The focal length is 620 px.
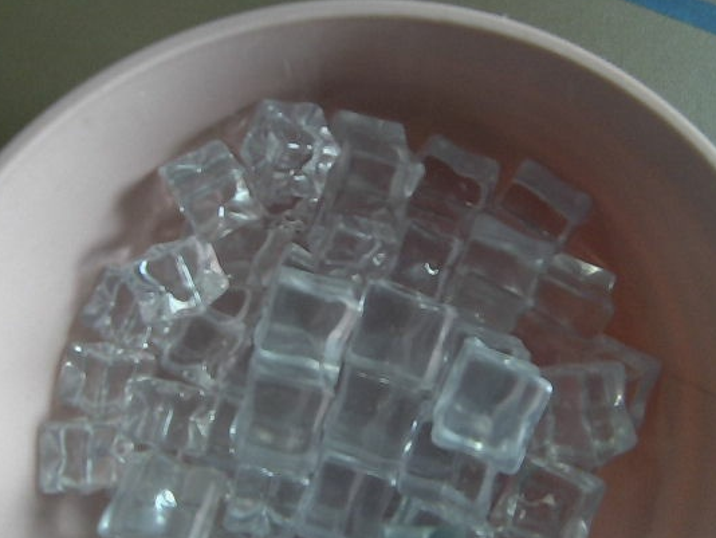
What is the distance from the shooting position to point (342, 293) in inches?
6.50

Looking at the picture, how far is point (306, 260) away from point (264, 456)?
0.054m

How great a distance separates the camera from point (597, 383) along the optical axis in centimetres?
16.9

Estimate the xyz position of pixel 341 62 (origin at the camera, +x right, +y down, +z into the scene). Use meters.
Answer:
(-0.004, -0.047, 0.142)

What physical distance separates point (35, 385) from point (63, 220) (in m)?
0.050

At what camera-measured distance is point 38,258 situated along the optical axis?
0.149 metres

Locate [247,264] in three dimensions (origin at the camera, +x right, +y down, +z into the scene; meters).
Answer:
(-0.030, -0.001, 0.169)

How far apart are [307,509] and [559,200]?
0.358ft

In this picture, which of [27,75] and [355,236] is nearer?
[355,236]

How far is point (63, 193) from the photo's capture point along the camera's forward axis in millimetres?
141

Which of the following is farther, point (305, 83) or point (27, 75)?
point (27, 75)

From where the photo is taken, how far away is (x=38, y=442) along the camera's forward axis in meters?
0.171

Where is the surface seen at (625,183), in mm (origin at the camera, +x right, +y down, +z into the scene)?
(67, -21, 153)

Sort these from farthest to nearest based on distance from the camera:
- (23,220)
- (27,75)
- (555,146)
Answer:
(27,75) → (555,146) → (23,220)

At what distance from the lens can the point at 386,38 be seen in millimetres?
130

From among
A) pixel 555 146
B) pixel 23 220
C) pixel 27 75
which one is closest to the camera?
pixel 23 220

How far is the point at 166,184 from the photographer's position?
16.5cm

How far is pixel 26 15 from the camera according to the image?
0.208m

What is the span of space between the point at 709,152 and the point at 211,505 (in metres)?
0.149

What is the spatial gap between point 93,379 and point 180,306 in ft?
0.108

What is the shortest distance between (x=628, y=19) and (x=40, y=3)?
0.204 metres

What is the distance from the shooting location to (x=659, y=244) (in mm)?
158

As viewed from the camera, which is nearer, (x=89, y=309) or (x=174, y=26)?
(x=89, y=309)
